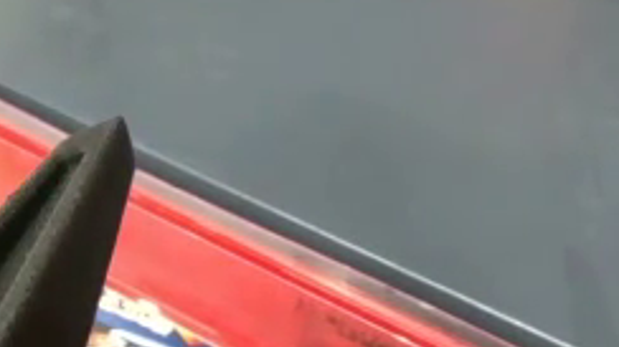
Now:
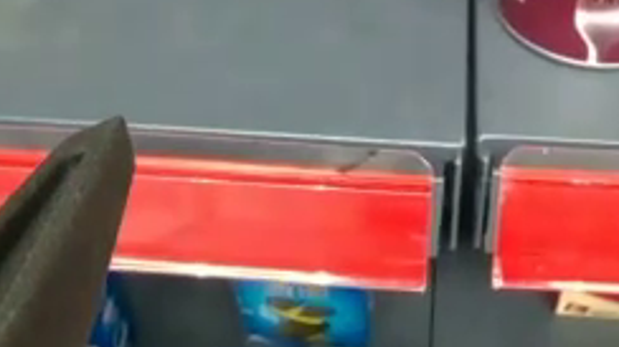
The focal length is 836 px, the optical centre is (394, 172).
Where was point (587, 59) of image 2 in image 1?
out of view
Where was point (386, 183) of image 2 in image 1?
out of view
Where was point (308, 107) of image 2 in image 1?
out of view
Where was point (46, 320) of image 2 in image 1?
on the gripper
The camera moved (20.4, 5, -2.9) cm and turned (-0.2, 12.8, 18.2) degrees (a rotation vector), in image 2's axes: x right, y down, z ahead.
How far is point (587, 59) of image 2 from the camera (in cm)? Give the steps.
Match in image 1: out of view, so can't triangulate
Depth by eye ≈ 26.2 cm
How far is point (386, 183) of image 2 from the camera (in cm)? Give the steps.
Match in image 1: out of view, so can't triangulate
Depth by eye ≈ 24.7 cm
